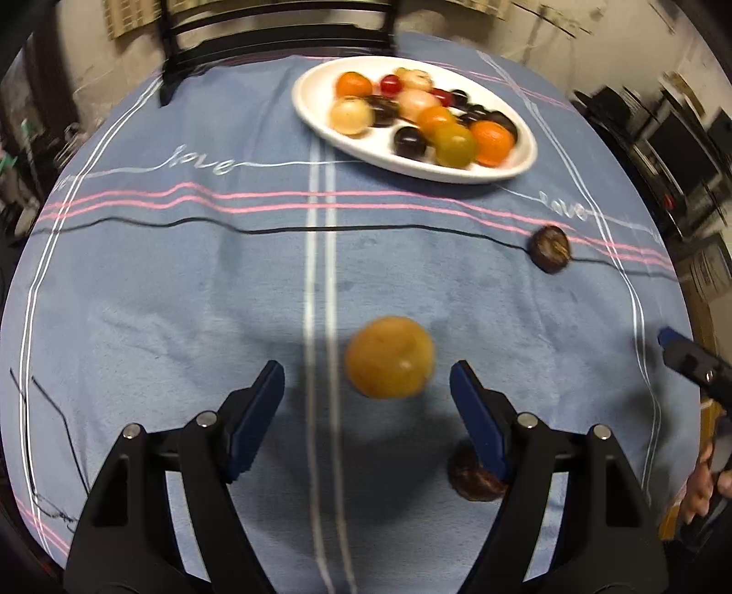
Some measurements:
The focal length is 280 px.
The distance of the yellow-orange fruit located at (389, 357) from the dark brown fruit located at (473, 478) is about 8.4 cm.
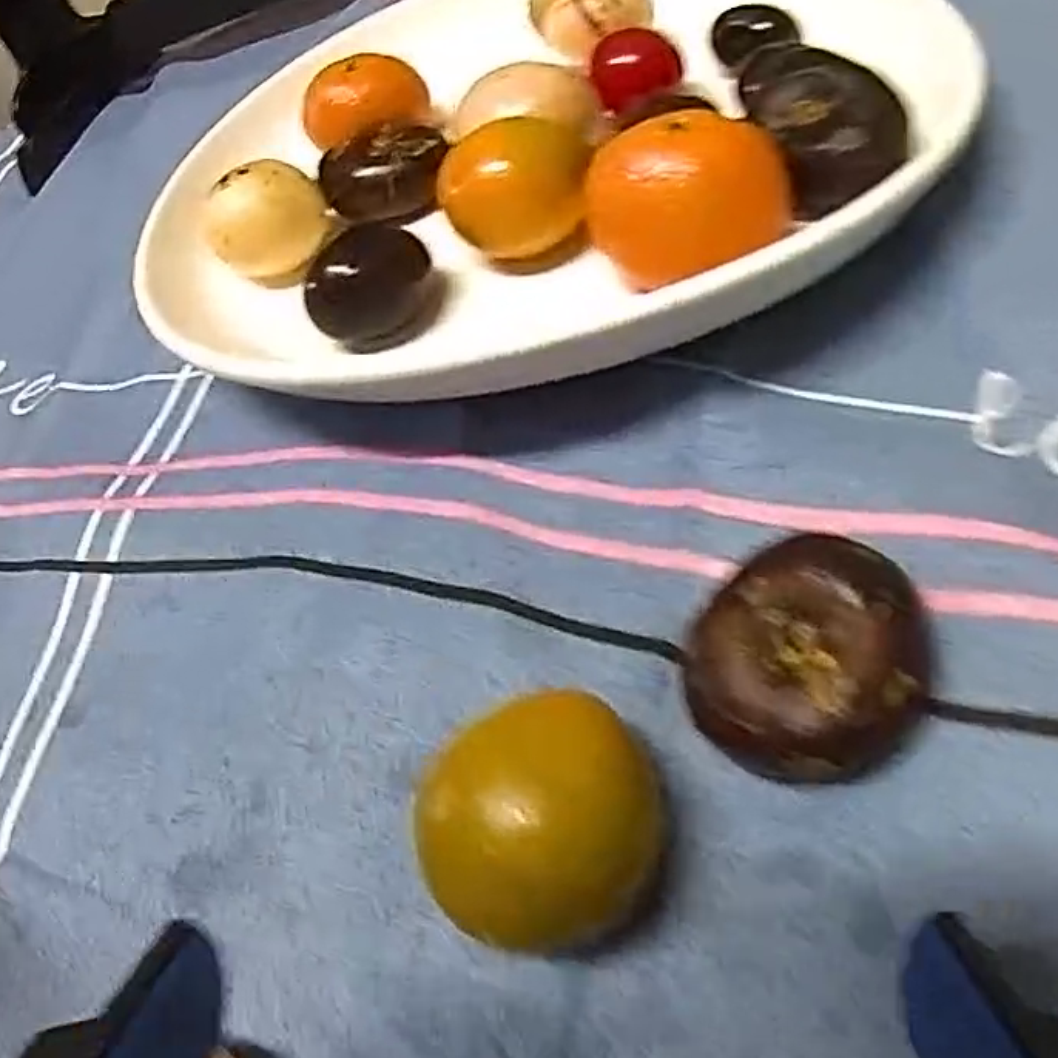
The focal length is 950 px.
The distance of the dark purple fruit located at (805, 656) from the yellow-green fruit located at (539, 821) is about 5.0 cm.
